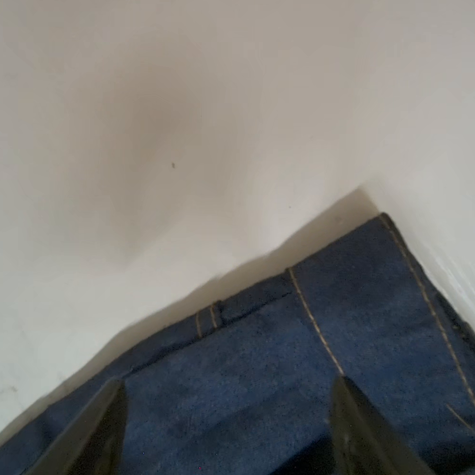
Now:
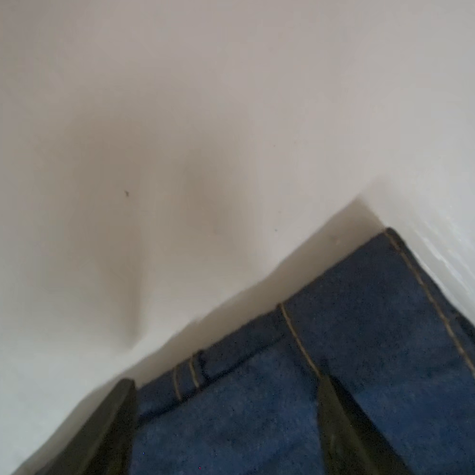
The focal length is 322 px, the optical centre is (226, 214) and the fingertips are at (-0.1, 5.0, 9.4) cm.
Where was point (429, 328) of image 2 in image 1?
[408, 292]
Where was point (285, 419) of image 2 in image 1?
[284, 365]
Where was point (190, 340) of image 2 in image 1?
[211, 292]
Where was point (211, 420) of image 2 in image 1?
[225, 355]
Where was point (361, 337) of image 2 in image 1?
[352, 296]
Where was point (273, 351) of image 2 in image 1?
[280, 304]
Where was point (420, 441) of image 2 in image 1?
[397, 395]
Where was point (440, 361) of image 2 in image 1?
[416, 321]
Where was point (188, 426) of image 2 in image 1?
[205, 358]
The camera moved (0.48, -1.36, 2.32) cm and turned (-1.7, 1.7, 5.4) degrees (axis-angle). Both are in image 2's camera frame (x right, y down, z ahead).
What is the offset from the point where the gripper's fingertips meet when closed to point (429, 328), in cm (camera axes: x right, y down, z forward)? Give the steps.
Same point in image 1: (408, 292)
Lens distortion: small
Corrected for the turn = (408, 292) rotated by (1.7, -1.7, -5.4) degrees = (400, 264)
Parallax in y = 264 - 328 = -64 px
Pixels from centre = 264 - 214 = 50 px
Depth = (focal length × move down - pixels from centre × move ahead) / parallax = (322 × (-1.36) - 50 × 2.32) / (-64) = (-437.92 - 116) / (-64) = -553.92 / (-64) = 8.7 cm
Right of the camera ≈ 5.5 cm
Down from the camera ≈ 2.9 cm
From the fingertips = (right, down, depth) - fingertips = (5.5, 2.9, 8.7) - (-0.1, 5.0, 9.4) = (5.6, -2.1, -0.7) cm
Would closing now pinch that exact spot? no
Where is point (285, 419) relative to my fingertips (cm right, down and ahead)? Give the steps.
Same point in image 1: (284, 365)
Lens distortion: small
Corrected for the turn = (284, 365) rotated by (1.7, -1.7, -5.4) degrees = (287, 347)
Parallax in y = 347 - 419 = -72 px
Pixels from centre = 347 - 214 = 133 px
Depth = (focal length × move down - pixels from centre × move ahead) / parallax = (322 × (-1.36) - 133 × 2.32) / (-72) = (-437.92 - 308.56) / (-72) = -746.48 / (-72) = 10.4 cm
Right of the camera ≈ 1.9 cm
Down from the camera ≈ 6.2 cm
From the fingertips = (right, down, depth) - fingertips = (1.9, 6.2, 10.4) - (-0.1, 5.0, 9.4) = (2.0, 1.2, 1.0) cm
Would closing now pinch that exact spot? maybe
